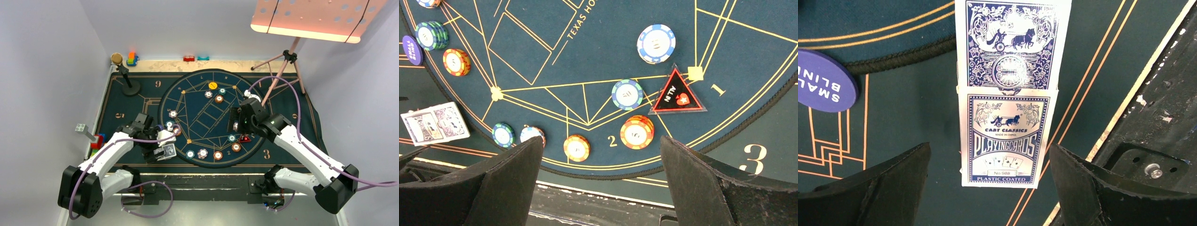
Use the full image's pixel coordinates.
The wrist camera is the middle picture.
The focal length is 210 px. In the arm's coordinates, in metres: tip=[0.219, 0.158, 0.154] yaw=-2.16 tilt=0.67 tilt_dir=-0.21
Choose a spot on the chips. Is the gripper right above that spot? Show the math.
Chips: at (636, 132)
Where the gripper would land: (628, 116)
Offset right in the picture ≈ 0.013 m
Offset up in the picture ≈ -0.017 m
Picture right, in the arm's axes = (cos(yaw), sin(yaw)) = (cos(-2.16), sin(-2.16)) = (-0.556, -0.831)
Picture up, in the arm's axes = (-sin(yaw), cos(yaw)) = (0.831, -0.556)
Move = offset right · picture right + offset up · picture up = 0.013 · (-0.556, -0.831) + (-0.017) · (0.831, -0.556) = (-0.021, -0.001) m
New position = tip + move = (0.219, 0.158) + (-0.021, -0.001) = (0.198, 0.157) m
Distance to move = √((-0.021)² + (-0.001)²) = 0.021 m
Lined up (within 0.02 m)? 0.021 ≥ 0.02, so no
